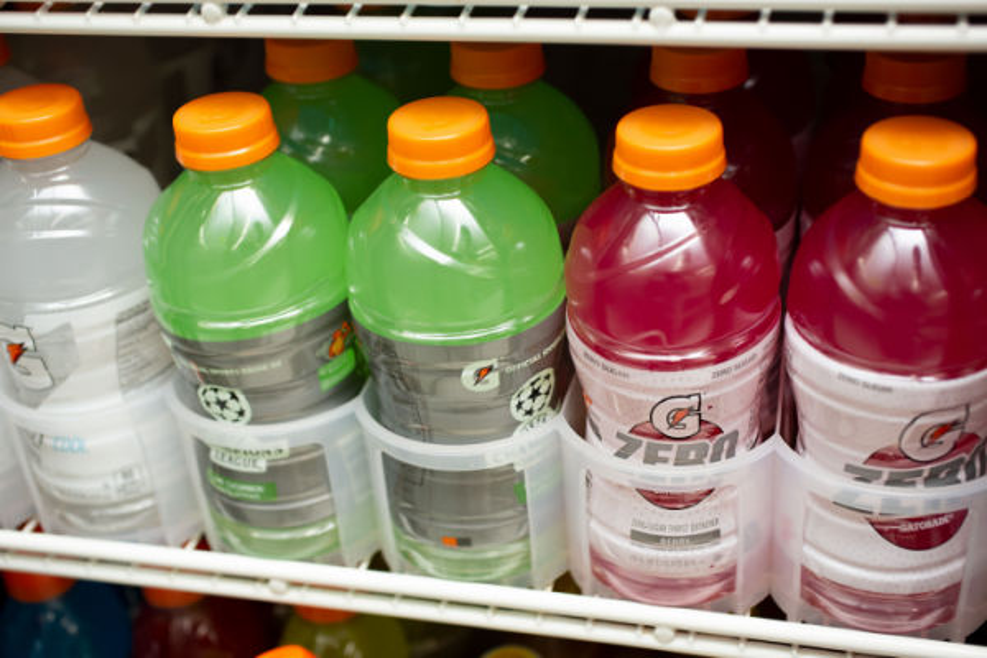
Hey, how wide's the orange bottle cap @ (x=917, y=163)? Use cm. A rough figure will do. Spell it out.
five centimetres

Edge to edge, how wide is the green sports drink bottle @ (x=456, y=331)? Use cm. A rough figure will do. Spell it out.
nine centimetres

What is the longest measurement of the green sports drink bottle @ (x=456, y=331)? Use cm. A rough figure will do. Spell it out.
twenty-one centimetres

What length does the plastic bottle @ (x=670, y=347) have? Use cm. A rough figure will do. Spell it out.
twenty-one centimetres

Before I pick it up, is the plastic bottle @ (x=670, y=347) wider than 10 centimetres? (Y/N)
N

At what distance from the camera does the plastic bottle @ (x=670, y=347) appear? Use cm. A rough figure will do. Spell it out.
seventy centimetres

